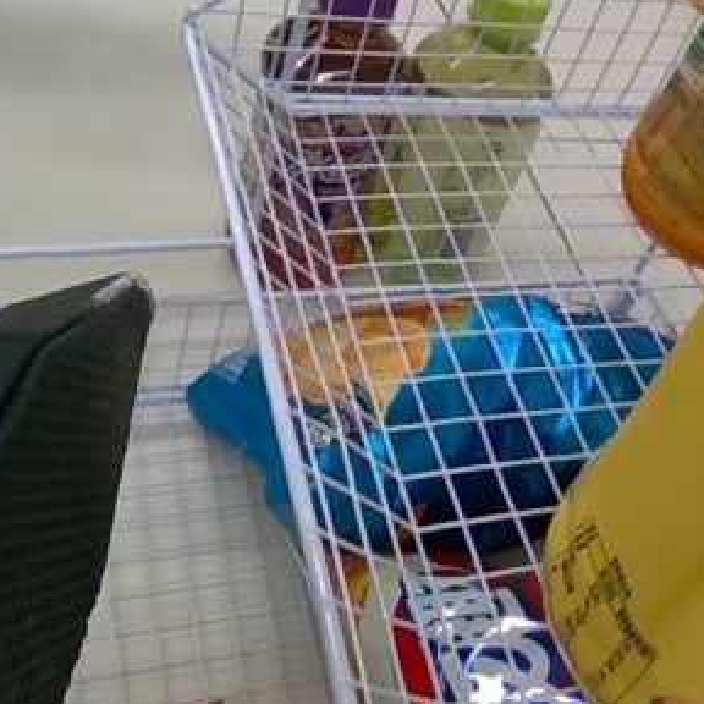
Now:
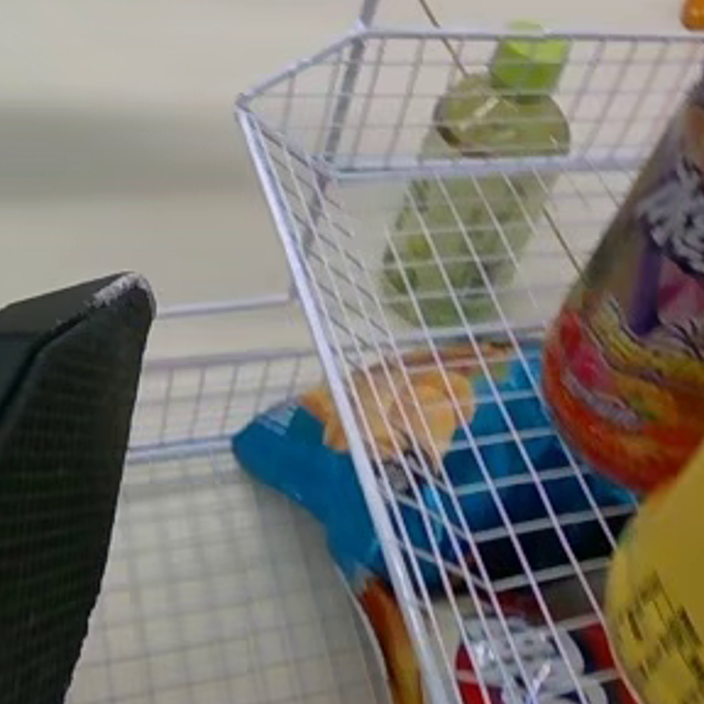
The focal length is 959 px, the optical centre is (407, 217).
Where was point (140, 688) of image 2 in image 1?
hidden
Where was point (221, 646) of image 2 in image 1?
[160, 601]
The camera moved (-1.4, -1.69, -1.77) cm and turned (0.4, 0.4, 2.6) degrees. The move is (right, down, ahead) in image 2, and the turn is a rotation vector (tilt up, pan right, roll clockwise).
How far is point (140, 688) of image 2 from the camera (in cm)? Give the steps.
Same point in image 1: hidden, so can't triangulate
Estimated depth ≈ 32.9 cm
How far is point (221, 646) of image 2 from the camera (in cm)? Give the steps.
Same point in image 1: (160, 601)
Lens distortion: small
Without the rotation = (160, 601) rotated by (-0.4, -0.4, -2.6) degrees = (170, 621)
Shift in x = 170 - 221 = -51 px
Pixels from centre = 170 - 407 = -237 px
Depth = (focal length · move right - pixels from centre · move ahead) / shift = (959 · (-1.4) - (-237) · (-1.77)) / (-51) = (-1342.6 - 419.49) / (-51) = -1762.09 / (-51) = 34.6 cm
